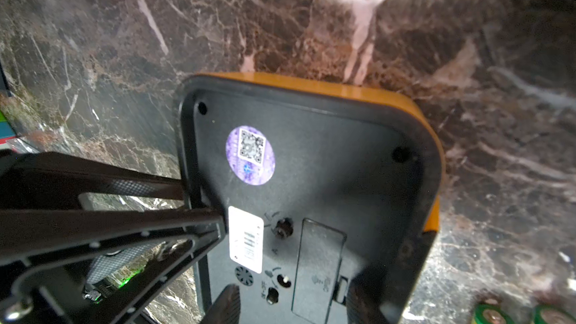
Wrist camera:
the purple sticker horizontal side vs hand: Left.
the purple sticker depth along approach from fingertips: 20 mm.
